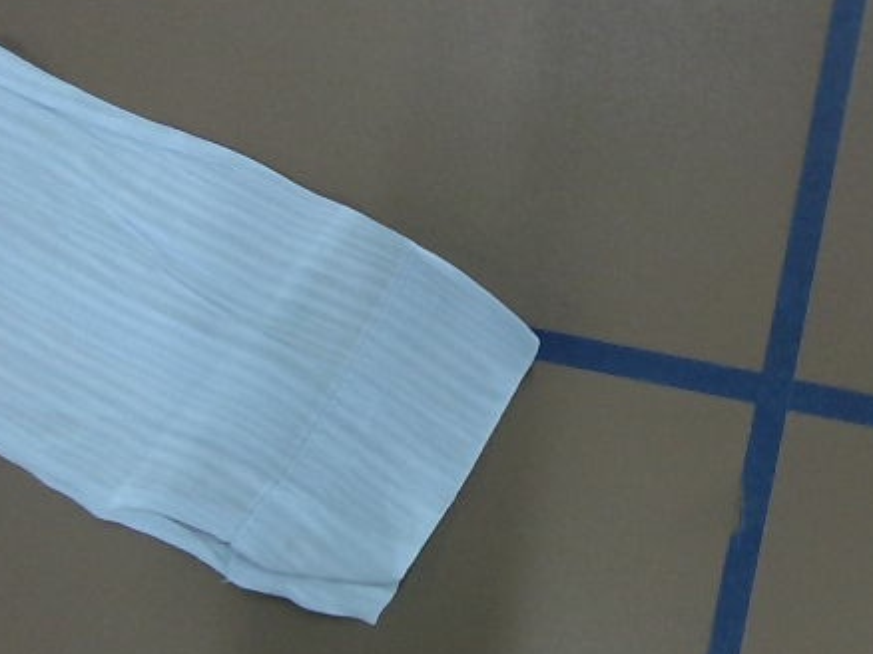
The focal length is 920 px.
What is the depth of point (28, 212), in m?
0.299
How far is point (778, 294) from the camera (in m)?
0.289
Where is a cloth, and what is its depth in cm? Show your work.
Location: (264, 383)
Endpoints: (45, 482), (216, 147)
Span in the image = √((216 - 45)² + (482 - 147)²) = 376 px
Real span ≈ 12.1 cm
Depth = focal length · real span / span in the image = 920 · 12.1 / 376 = 29.6 cm
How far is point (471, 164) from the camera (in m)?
0.295
